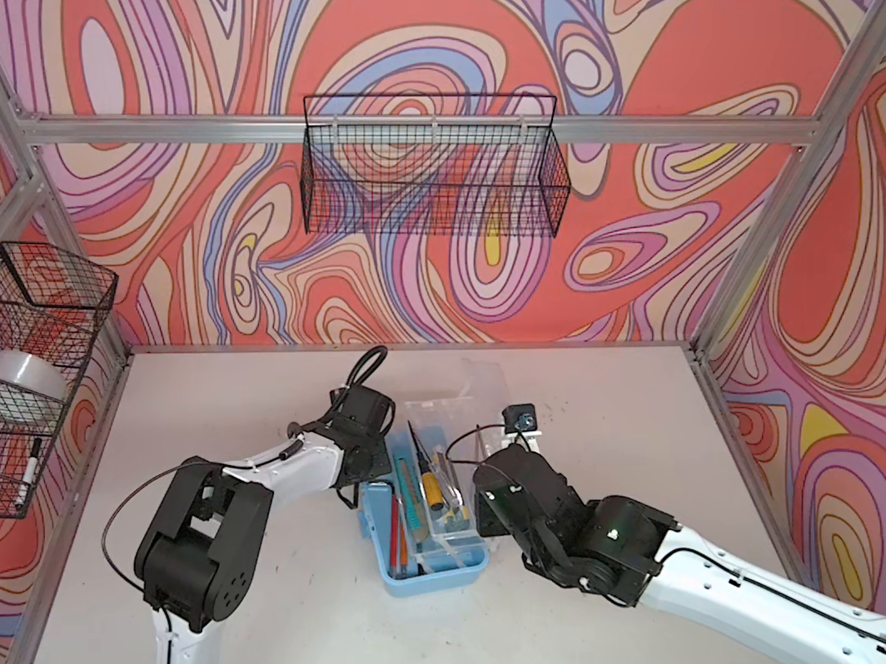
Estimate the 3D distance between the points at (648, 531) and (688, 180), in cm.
75.6
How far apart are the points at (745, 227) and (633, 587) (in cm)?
86.4
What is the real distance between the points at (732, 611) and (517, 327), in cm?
85.0
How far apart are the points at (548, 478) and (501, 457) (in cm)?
5.2
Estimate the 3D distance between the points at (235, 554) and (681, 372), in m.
1.011
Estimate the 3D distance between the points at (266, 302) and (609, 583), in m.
0.885
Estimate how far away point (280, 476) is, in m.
0.610
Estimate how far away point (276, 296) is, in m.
1.190
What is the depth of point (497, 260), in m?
1.144
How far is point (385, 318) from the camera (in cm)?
123.5
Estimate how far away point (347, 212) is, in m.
1.055
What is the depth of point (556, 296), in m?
1.199
